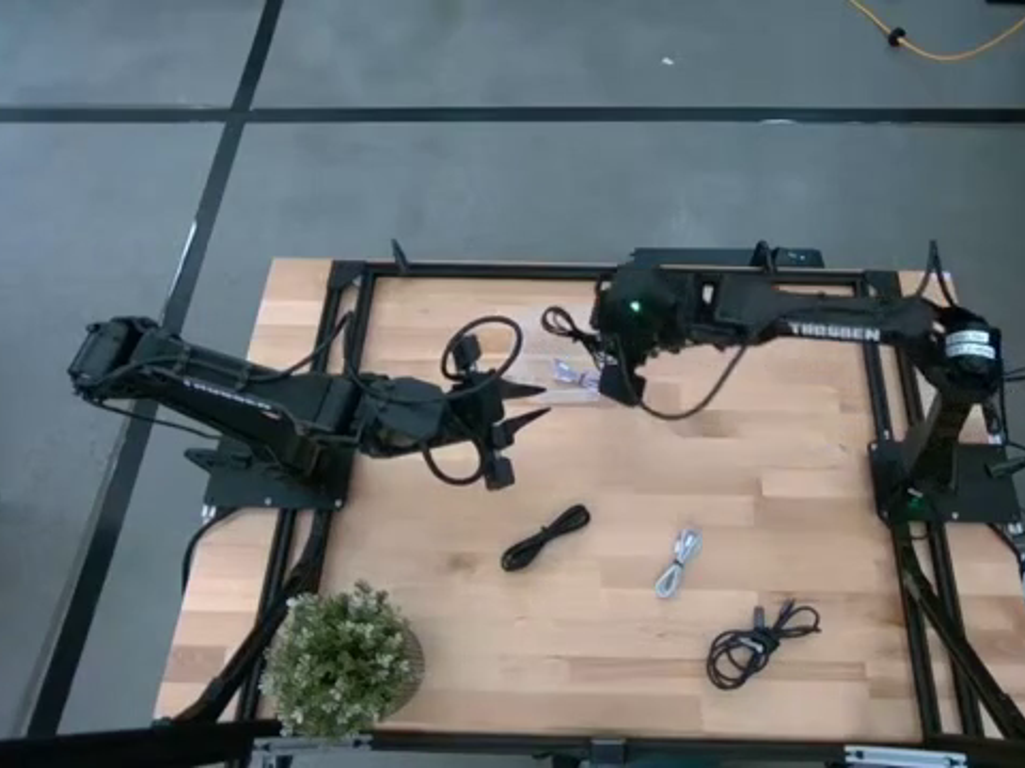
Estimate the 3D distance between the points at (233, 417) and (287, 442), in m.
0.076
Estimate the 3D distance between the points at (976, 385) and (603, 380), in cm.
41.6
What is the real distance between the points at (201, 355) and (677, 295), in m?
0.504
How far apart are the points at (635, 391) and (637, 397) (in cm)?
0.9
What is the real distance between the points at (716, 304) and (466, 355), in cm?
29.0
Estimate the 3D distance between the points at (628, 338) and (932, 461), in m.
0.433
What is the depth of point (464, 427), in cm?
74.0
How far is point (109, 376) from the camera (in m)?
0.685
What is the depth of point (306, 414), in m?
0.705
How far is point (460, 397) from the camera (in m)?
0.741
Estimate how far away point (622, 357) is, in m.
0.878
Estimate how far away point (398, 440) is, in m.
0.693
